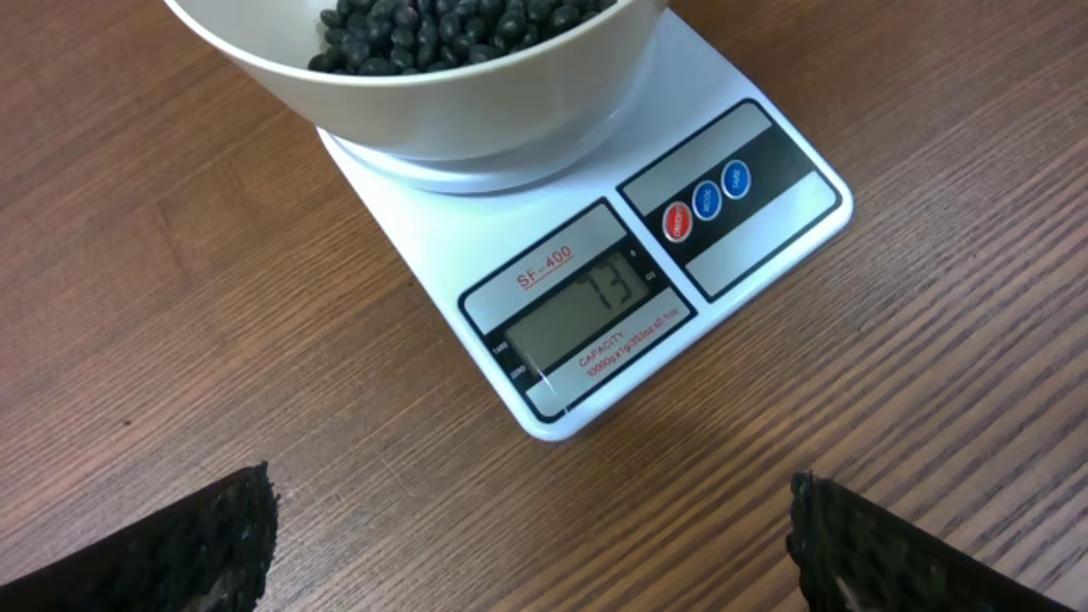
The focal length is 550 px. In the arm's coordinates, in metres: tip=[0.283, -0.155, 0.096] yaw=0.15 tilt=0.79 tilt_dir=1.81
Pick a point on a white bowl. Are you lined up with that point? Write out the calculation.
White bowl: pixel (463, 113)
Where the gripper would land if lowered straight down: (570, 500)
Gap right in the image ~ -0.023 m
Gap up in the image ~ 0.096 m
Image right, in the arm's axes = (cos(yaw), sin(yaw)) = (cos(0.15), sin(0.15)) = (0.989, 0.149)
Image up, in the arm's axes = (-sin(yaw), cos(yaw)) = (-0.149, 0.989)
Move = gap right * image right + gap up * image up = -0.023 * (0.989, 0.149) + 0.096 * (-0.149, 0.989) = (-0.037, 0.092) m
New position = tip + move = (0.283, -0.155) + (-0.037, 0.092) = (0.246, -0.063) m
Length of the move = sqrt((-0.037)**2 + 0.092**2) = 0.099 m
Lined up (within 0.02 m)? 0.099 >= 0.02, so no
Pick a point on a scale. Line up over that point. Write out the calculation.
Scale: pixel (583, 266)
Where the gripper would land if lowered straight down: (570, 500)
Gap right in the image ~ 0.007 m
Gap up in the image ~ 0.080 m
Image right, in the arm's axes = (cos(yaw), sin(yaw)) = (cos(0.15), sin(0.15)) = (0.989, 0.149)
Image up, in the arm's axes = (-sin(yaw), cos(yaw)) = (-0.149, 0.989)
Move = gap right * image right + gap up * image up = 0.007 * (0.989, 0.149) + 0.080 * (-0.149, 0.989) = (-0.005, 0.080) m
New position = tip + move = (0.283, -0.155) + (-0.005, 0.080) = (0.278, -0.075) m
Length of the move = sqrt((-0.005)**2 + 0.080**2) = 0.080 m
Lined up before the move (within 0.02 m)? 0.080 >= 0.02, so no
